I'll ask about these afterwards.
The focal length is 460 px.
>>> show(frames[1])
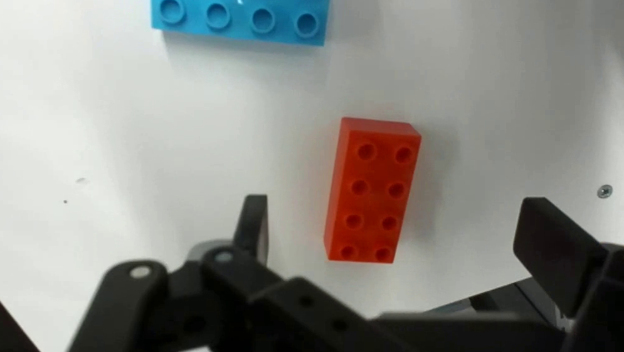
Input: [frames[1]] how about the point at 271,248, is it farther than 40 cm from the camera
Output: nope
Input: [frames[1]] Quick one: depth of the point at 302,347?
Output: 8.2 cm
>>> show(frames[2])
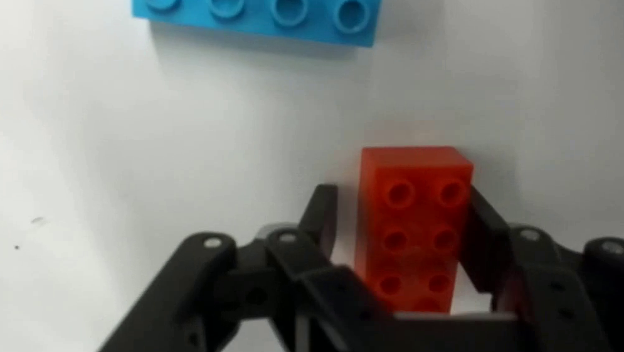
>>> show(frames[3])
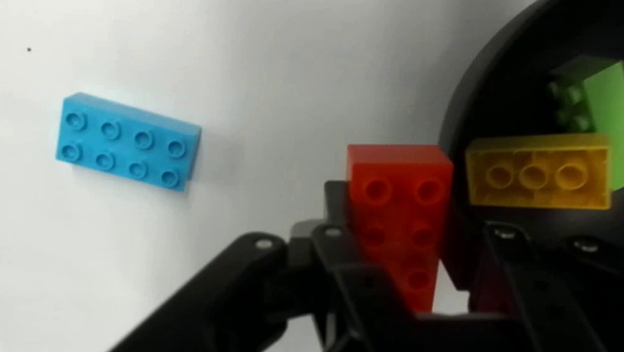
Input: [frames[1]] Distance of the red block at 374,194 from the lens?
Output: 20.8 cm
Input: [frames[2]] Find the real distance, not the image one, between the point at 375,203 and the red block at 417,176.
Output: 1.6 cm
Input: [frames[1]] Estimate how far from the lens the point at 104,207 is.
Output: 22.1 cm
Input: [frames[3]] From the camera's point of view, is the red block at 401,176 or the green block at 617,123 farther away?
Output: the green block
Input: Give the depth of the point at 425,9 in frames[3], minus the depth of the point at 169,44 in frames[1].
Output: 4.5 cm
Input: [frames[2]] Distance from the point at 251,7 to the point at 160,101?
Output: 4.7 cm
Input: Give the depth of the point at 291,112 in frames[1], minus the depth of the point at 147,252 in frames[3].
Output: -6.1 cm
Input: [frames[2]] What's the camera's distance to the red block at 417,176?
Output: 14.8 cm
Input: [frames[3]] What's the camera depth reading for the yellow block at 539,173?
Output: 22.0 cm
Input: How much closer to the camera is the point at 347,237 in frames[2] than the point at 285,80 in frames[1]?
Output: 3.0 cm
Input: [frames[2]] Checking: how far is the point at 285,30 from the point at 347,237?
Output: 8.1 cm
